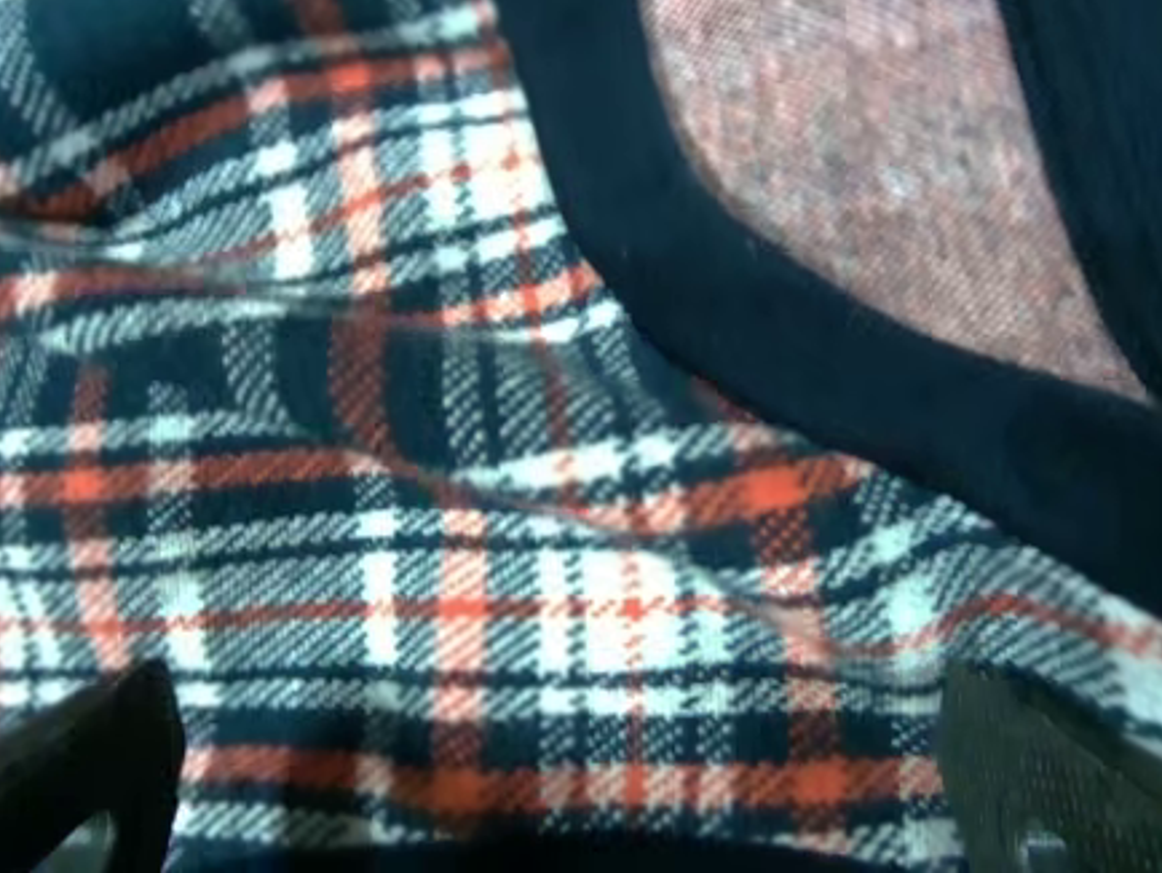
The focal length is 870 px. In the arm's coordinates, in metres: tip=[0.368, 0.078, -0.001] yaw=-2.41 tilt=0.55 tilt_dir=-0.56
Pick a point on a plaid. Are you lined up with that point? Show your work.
Plaid: pixel (210, 400)
Going straight down, the gripper lands at: (589, 690)
Error right in the image ≈ -0.051 m
Error up in the image ≈ 0.035 m
Image right, in the arm's axes = (cos(yaw), sin(yaw)) = (cos(-2.41), sin(-2.41)) = (-0.744, -0.668)
Image up, in the arm's axes = (-sin(yaw), cos(yaw)) = (0.668, -0.744)
Move = error right × image right + error up × image up = -0.051 × (-0.744, -0.668) + 0.035 × (0.668, -0.744) = (0.061, 0.008) m
Target = tip + move = (0.368, 0.078) + (0.061, 0.008) = (0.429, 0.086) m
Distance to move = √(0.061² + 0.008²) = 0.062 m
Lined up (within 0.02 m)? 0.062 ≥ 0.02, so no
